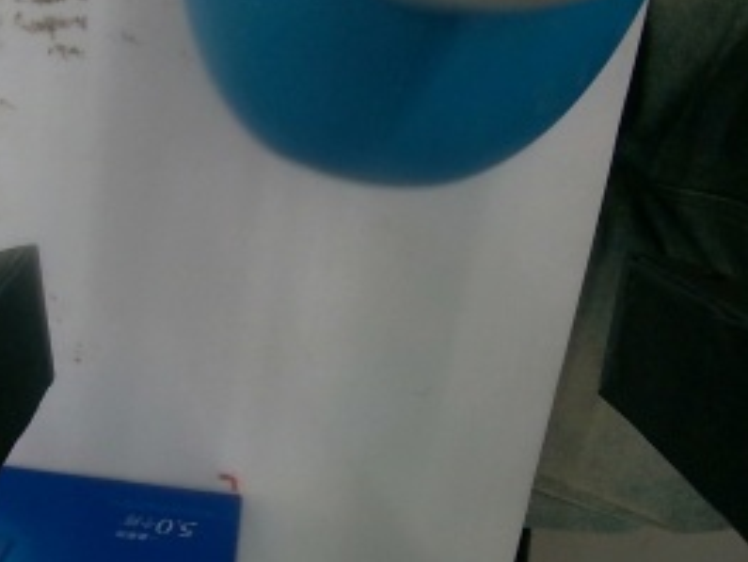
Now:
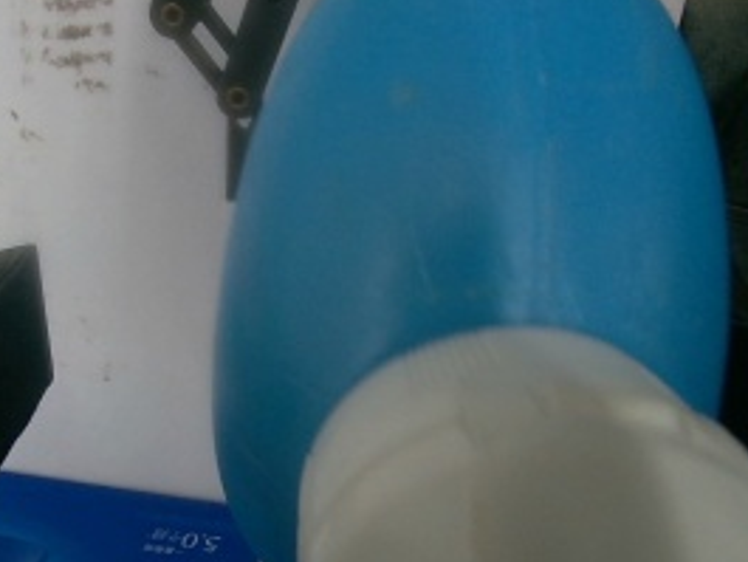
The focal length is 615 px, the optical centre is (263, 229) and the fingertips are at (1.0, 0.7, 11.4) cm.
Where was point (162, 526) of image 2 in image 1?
[134, 513]
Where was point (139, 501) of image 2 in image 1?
[111, 489]
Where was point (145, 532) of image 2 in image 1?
[117, 519]
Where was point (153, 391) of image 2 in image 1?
[127, 372]
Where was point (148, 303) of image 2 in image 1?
[122, 280]
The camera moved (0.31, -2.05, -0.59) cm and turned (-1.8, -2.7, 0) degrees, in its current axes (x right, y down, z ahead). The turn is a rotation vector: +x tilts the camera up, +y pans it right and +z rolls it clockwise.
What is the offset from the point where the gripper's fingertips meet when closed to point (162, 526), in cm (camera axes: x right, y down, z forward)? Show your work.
In image 1: (134, 513)
Lens distortion: small
Corrected for the turn = (134, 513) rotated by (1.8, 2.7, 0) degrees = (166, 488)
Parallax in y = 488 - 526 = -38 px
Pixels from centre = 488 - 229 = 259 px
Depth = (focal length * move down - pixels from centre * move ahead) / parallax = (615 * (-2.05) - 259 * (-0.59)) / (-38) = (-1260.75 - (-152.81)) / (-38) = -1107.94 / (-38) = 29.2 cm
Right of the camera = (x - centre x) * depth / focal length = (162 - 263) * 29.2 / 615 = -4.8 cm
Down from the camera = (y - centre y) * depth / focal length = (526 - 229) * 29.2 / 615 = 14.1 cm
Offset = (right, down, depth) - fingertips = (-4.8, 14.1, 29.2) - (1.0, 0.7, 11.4) = (-5.8, 13.4, 17.8) cm
Between the fingers? no
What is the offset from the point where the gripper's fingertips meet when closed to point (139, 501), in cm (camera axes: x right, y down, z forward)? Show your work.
In image 1: (111, 489)
Lens distortion: small
Corrected for the turn = (111, 489) rotated by (1.8, 2.7, 0) degrees = (143, 464)
Parallax in y = 464 - 501 = -37 px
Pixels from centre = 464 - 229 = 235 px
Depth = (focal length * move down - pixels from centre * move ahead) / parallax = (615 * (-2.05) - 235 * (-0.59)) / (-37) = (-1260.75 - (-138.65)) / (-37) = -1122.1 / (-37) = 30.3 cm
Right of the camera = (x - centre x) * depth / focal length = (139 - 263) * 30.3 / 615 = -6.1 cm
Down from the camera = (y - centre y) * depth / focal length = (501 - 229) * 30.3 / 615 = 13.4 cm
Offset = (right, down, depth) - fingertips = (-6.1, 13.4, 30.3) - (1.0, 0.7, 11.4) = (-7.1, 12.7, 18.9) cm
Between the fingers? no
